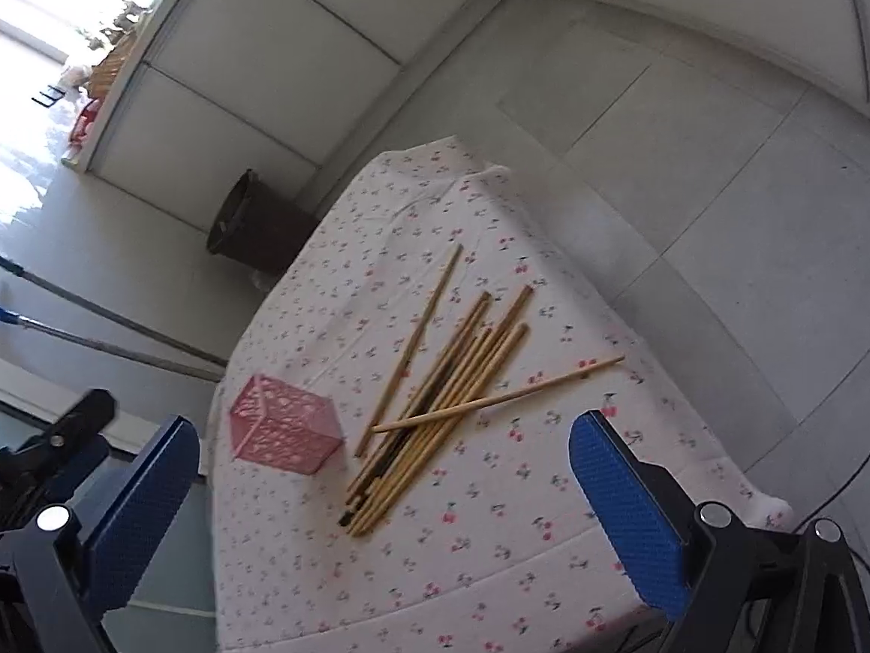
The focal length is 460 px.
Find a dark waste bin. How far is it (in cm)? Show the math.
Location: (252, 227)
Endpoints: (236, 262), (281, 196)
Span in the image = sqrt((281 - 236)**2 + (262 - 196)**2) = 80 px
Actual span ~ 21.9 cm
Depth = focal length * actual span / span in the image = 460 * 21.9 / 80 = 125.9 cm
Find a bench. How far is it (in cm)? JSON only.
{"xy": [470, 614], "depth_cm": 27.7}
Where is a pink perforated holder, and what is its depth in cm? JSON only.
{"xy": [286, 426], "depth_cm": 44.4}
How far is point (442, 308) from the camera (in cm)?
45.2
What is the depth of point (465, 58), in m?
1.202
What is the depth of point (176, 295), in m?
1.172
